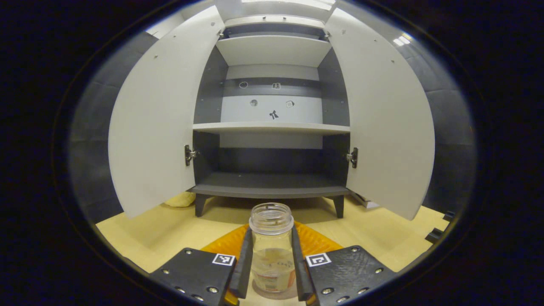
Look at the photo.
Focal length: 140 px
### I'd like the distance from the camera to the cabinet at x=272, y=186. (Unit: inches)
16.8 inches

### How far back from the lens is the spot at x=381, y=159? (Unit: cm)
23.4 centimeters

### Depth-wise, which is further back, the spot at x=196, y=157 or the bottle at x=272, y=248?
The spot at x=196, y=157

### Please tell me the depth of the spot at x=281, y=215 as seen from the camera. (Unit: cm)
11.4 centimeters

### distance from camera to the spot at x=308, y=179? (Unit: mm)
499 millimeters

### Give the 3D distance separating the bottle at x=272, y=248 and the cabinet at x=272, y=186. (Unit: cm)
33.4 centimeters

